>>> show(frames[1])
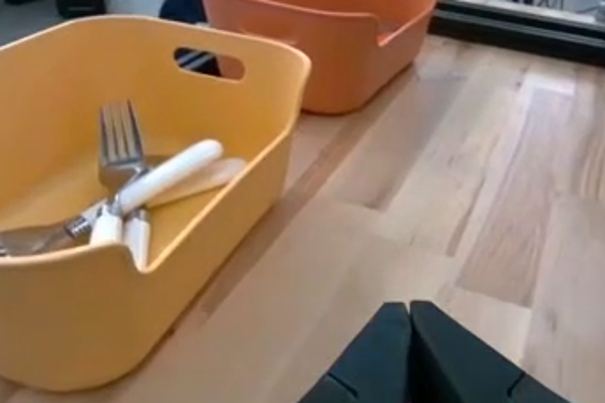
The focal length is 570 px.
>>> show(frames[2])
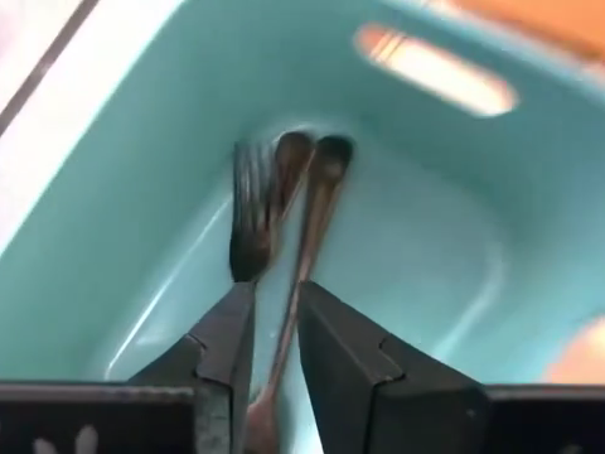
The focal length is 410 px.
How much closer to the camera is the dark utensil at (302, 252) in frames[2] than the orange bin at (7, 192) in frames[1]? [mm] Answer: 119 millimeters
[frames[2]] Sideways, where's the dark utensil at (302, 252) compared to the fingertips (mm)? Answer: right 16 millimeters
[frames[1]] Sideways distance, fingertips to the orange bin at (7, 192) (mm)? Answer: left 194 millimeters
